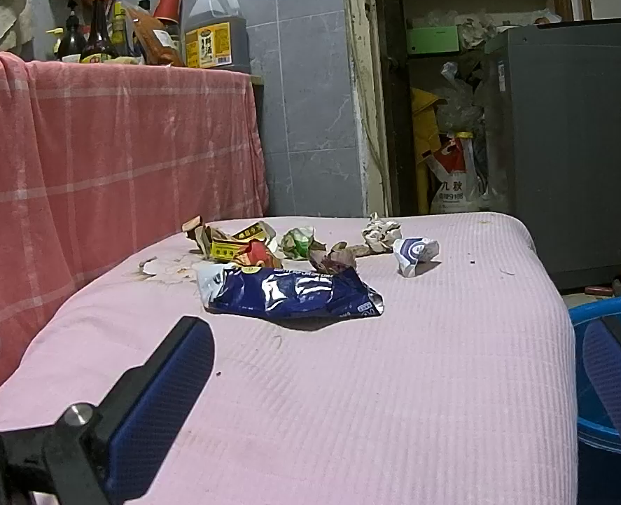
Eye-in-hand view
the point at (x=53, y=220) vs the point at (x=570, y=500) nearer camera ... point at (x=570, y=500)
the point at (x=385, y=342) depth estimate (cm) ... 25.7
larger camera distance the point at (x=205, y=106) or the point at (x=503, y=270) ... point at (x=205, y=106)
